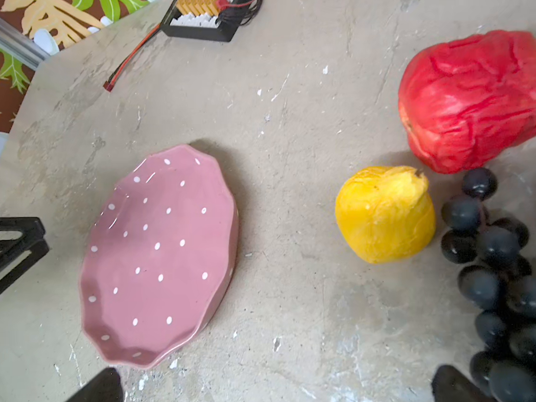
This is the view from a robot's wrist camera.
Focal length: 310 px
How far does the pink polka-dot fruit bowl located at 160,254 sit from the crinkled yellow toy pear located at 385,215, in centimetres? Best guess: 21.9 centimetres.
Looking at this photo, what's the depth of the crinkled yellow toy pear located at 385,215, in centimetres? Looks like 17.1 centimetres.
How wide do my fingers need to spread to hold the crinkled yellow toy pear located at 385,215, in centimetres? The crinkled yellow toy pear located at 385,215: about 5.4 centimetres.
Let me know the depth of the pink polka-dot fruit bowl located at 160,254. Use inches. Around 11.9 inches.
